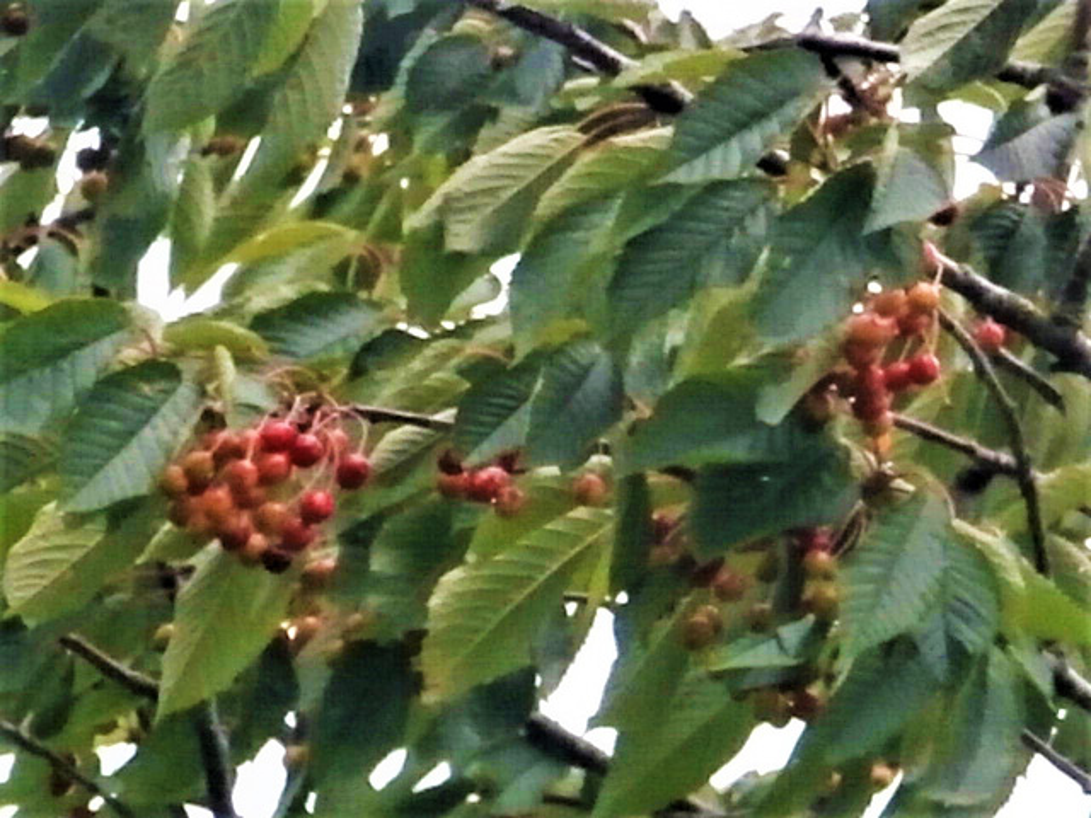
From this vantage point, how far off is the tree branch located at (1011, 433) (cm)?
113.5
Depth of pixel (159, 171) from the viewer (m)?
1.207
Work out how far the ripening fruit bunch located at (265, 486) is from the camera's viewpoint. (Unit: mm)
1057
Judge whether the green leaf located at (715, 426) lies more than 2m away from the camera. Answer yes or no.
No
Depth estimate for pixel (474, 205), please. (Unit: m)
1.113
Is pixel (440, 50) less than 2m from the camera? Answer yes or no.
Yes
